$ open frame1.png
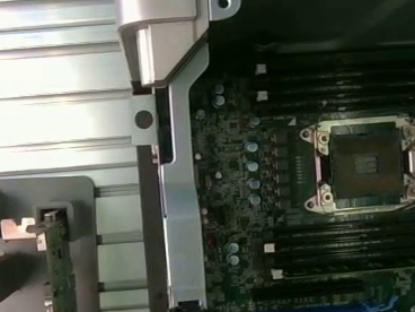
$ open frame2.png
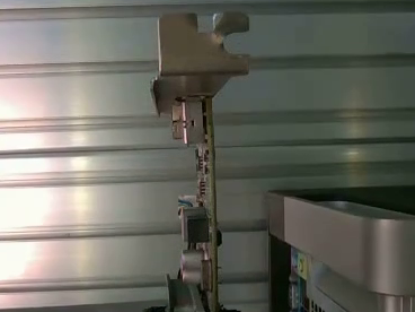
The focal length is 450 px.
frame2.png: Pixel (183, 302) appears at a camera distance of 14.1 cm.
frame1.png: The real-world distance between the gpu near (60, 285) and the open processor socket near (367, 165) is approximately 25.1 cm.
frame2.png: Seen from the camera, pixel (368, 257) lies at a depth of 17.7 cm.
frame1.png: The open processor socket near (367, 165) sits 36.4 cm from the camera.
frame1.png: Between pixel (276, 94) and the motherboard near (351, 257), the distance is 14.1 cm.
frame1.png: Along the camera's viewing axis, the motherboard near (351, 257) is 35.7 cm out.
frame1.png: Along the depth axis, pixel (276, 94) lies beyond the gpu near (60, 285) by 6.6 cm.
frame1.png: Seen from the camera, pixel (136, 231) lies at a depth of 36.3 cm.
